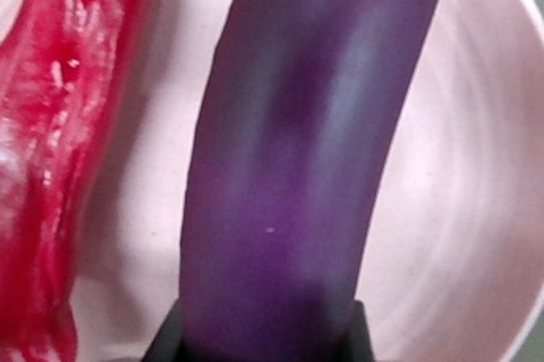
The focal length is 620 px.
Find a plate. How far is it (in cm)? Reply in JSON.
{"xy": [467, 237], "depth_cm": 19.4}
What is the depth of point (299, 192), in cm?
11.2
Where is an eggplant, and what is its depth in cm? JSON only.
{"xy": [320, 45], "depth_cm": 10.6}
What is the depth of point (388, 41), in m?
0.11
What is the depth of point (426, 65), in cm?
18.5
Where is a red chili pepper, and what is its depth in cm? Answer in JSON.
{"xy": [24, 144], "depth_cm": 15.0}
